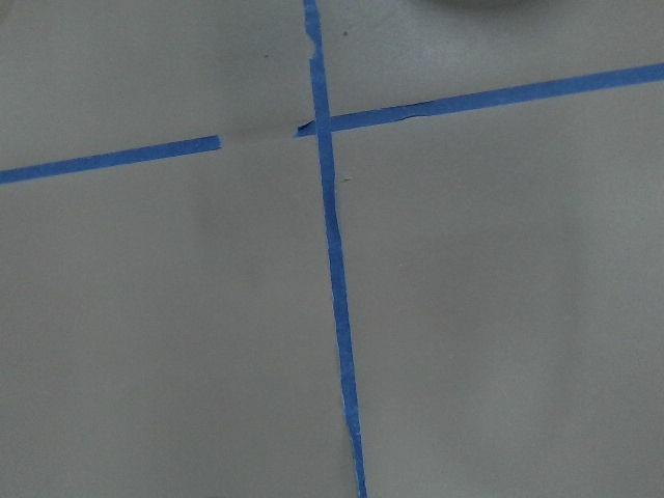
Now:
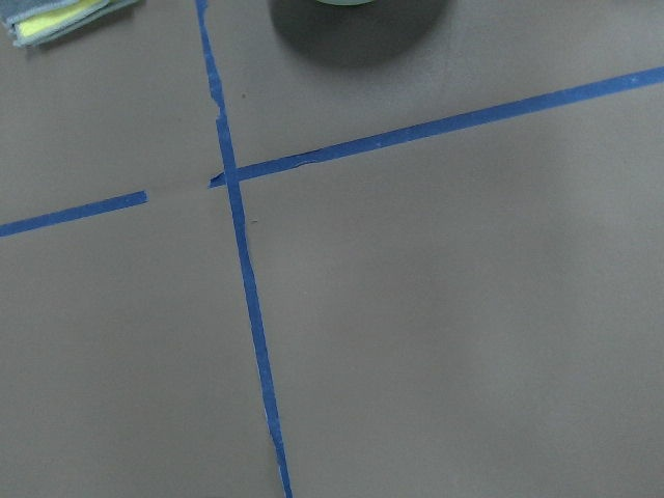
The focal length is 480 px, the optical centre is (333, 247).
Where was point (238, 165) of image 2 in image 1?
[332, 113]
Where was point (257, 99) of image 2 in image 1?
[361, 37]
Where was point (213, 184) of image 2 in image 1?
[300, 133]
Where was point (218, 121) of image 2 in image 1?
[312, 61]
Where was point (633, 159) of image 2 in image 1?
out of view
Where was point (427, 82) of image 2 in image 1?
[568, 32]
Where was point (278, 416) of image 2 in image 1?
[357, 404]
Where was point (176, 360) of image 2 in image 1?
[242, 332]
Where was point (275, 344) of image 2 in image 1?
[360, 322]
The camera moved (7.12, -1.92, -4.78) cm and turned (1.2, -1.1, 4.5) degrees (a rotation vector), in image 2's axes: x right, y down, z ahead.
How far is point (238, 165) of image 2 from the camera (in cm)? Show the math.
Match in image 1: (332, 113)
Lens distortion: small
With the camera's turn undone = (332, 113) rotated by (-1.2, 1.1, -4.5) degrees = (331, 124)
Disparity in x = 331 - 238 = 93 px
Pixels from centre = 331 - 333 = -2 px
Depth = (focal length * move right - pixels from centre * move ahead) / disparity = (480 * 7.12 - (-2) * (-4.78)) / 93 = (3417.6 - 9.56) / 93 = 3408.04 / 93 = 36.6 cm
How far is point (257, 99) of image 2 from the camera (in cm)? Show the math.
Match in image 1: (361, 37)
Lens distortion: small
With the camera's turn undone = (361, 37) rotated by (-1.2, 1.1, -4.5) degrees = (354, 47)
Disparity in x = 354 - 257 = 97 px
Pixels from centre = 354 - 333 = 21 px
Depth = (focal length * move right - pixels from centre * move ahead) / disparity = (480 * 7.12 - 21 * (-4.78)) / 97 = (3417.6 - (-100.38)) / 97 = 3517.98 / 97 = 36.3 cm
